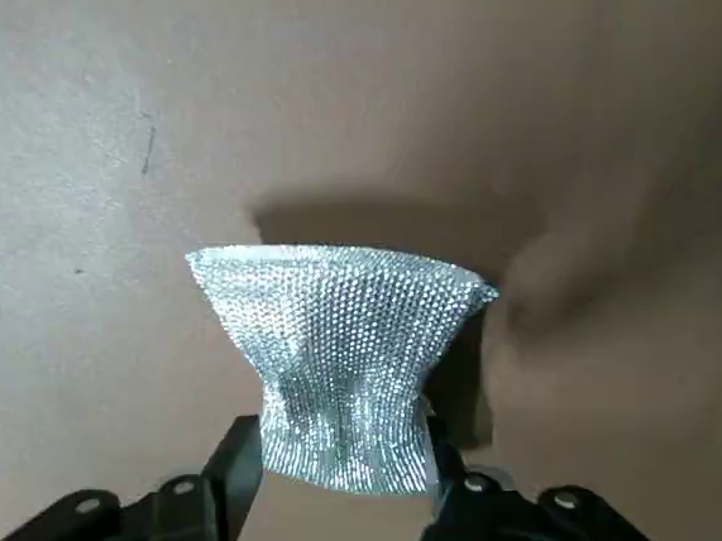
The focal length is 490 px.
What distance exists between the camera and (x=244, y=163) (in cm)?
14.8

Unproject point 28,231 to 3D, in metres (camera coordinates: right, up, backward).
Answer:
(-0.115, 0.013, -0.170)

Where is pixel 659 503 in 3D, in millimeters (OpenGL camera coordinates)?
(130, -102, -210)

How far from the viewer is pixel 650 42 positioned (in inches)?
4.64

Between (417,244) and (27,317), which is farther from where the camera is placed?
(27,317)

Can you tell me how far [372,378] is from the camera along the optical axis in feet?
0.498

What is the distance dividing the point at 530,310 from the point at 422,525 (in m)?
0.135

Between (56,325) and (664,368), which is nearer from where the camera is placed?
(664,368)

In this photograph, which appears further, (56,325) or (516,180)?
(56,325)

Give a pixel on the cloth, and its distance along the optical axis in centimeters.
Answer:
(339,339), 14.2 centimeters

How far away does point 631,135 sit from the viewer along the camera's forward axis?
13.1 centimetres

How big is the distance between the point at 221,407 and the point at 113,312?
58 millimetres

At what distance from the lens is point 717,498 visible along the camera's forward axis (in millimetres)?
204

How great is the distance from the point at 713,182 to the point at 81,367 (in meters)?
0.235

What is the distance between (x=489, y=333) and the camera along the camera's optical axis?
0.171m

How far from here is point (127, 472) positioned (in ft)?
0.786

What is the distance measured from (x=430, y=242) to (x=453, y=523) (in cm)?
8.7

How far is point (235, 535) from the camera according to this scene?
121 millimetres
